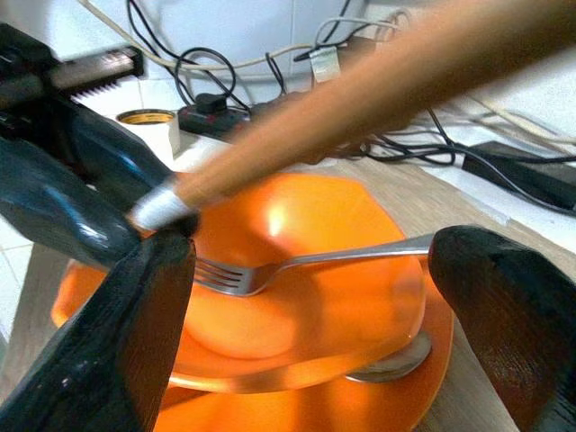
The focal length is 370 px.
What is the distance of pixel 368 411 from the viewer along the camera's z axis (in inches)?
6.79

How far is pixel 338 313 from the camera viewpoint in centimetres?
21.0

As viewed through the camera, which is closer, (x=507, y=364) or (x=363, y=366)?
(x=507, y=364)

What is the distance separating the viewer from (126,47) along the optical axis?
149mm

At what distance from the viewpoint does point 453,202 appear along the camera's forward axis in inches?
15.04

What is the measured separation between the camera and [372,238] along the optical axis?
0.773 ft

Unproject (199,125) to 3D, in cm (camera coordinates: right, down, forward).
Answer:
(-13.0, -13.1, 55.0)

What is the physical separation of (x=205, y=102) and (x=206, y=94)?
2.6 cm

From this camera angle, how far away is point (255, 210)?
276 mm

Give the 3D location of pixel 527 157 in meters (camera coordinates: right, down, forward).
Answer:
(0.273, -0.060, 0.400)

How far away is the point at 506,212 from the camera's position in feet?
1.219

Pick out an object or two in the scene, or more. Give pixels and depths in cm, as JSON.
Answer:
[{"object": "orange bowl", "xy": [297, 298], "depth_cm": 23.5}]

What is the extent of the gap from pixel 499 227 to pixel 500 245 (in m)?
0.312

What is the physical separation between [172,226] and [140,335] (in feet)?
0.113

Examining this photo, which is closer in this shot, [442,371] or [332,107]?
[332,107]

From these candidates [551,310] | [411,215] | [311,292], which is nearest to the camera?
[551,310]

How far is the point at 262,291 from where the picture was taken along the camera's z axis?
0.242 meters

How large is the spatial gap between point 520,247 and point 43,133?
0.153 m
